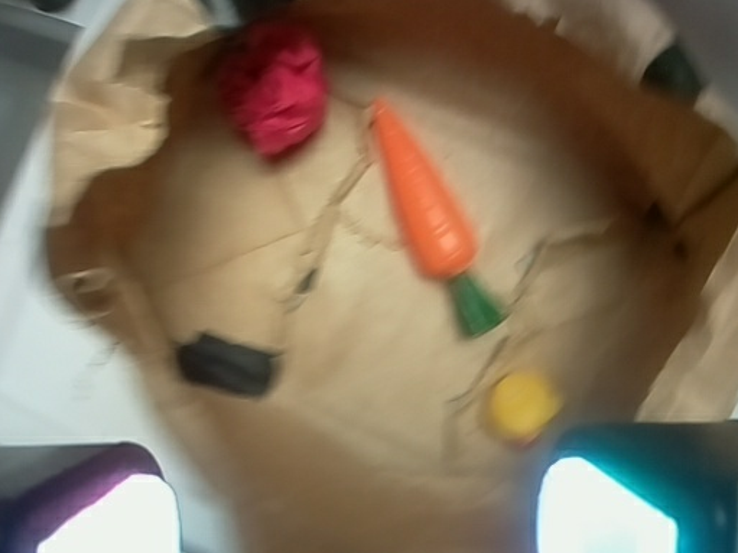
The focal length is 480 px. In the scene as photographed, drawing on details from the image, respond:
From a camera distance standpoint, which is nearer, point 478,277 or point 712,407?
point 712,407

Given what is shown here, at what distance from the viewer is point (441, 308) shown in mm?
257

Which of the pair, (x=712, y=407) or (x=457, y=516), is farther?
(x=457, y=516)

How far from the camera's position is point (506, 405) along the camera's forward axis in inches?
9.19

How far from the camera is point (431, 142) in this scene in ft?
0.842

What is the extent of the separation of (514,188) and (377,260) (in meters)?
0.081

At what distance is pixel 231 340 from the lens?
0.248m

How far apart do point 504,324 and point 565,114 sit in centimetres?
10.9

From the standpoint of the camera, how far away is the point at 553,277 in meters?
0.254

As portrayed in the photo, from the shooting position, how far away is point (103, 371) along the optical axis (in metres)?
0.251

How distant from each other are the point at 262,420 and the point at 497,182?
17.6 cm

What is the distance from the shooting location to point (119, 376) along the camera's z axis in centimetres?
25.1

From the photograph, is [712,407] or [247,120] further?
[247,120]

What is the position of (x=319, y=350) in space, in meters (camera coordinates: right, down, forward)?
(-0.026, 0.039, 0.254)

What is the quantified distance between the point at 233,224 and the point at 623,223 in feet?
0.667

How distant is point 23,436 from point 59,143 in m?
0.193

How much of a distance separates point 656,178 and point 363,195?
0.461 feet

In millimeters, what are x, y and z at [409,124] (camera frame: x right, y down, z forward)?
(21, -80, 255)

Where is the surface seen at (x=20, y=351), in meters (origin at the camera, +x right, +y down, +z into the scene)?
(-0.200, 0.042, 0.251)

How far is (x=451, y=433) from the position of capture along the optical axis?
25.0 centimetres

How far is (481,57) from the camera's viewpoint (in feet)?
0.770
